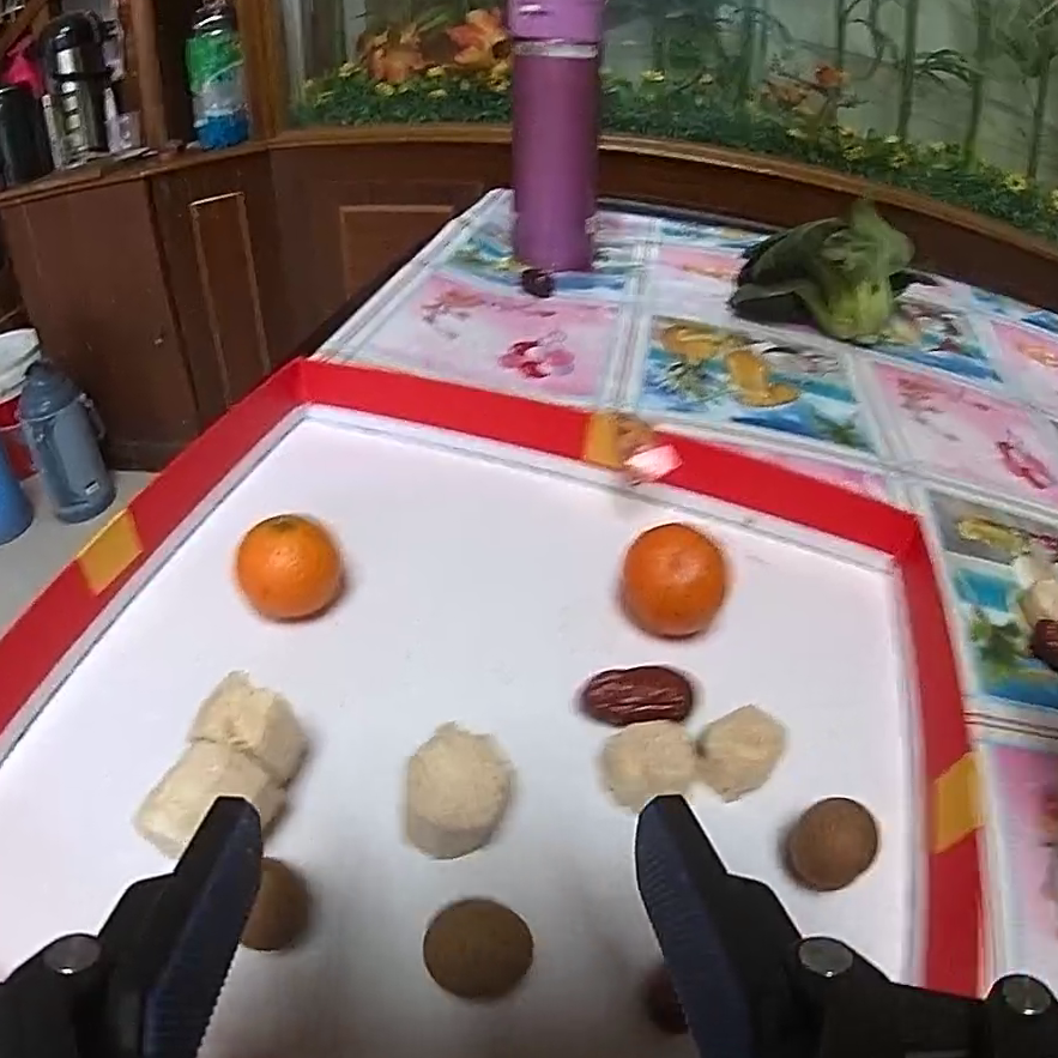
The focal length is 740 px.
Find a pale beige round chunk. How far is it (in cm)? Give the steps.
Position in the image: (648, 757)
Endpoints: (602, 780), (692, 745)
Size in the image = √((692 − 602)² + (780 − 745)²) = 97 px
Physical size ≈ 2.4 cm
Depth = focal length × physical size ÷ size in the image = 740 × 2.4 ÷ 97 = 18.3 cm
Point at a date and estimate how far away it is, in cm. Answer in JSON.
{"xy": [648, 693], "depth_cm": 18.9}
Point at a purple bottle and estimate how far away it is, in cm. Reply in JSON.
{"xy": [556, 17], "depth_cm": 34.5}
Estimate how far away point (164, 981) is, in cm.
7.3
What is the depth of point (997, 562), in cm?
25.8
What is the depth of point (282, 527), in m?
0.210
